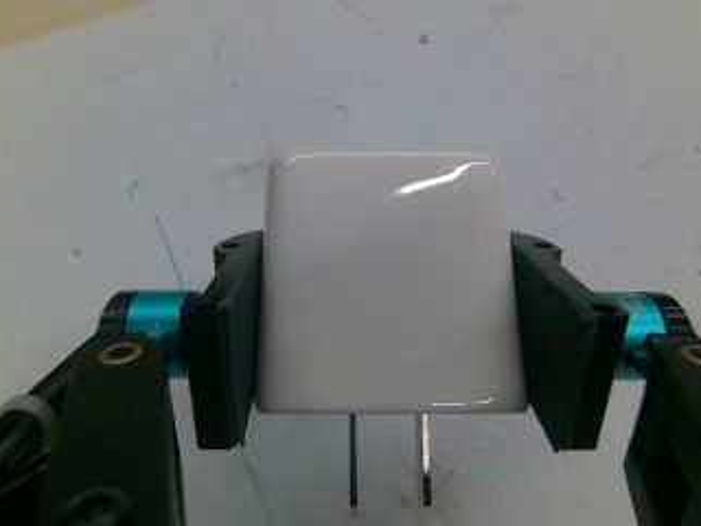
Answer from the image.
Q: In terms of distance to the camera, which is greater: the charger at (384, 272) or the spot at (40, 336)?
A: spot at (40, 336)
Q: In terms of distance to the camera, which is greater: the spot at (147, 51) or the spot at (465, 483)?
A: spot at (147, 51)
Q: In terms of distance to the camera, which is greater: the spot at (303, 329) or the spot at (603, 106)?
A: spot at (603, 106)
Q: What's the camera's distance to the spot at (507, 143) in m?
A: 0.199
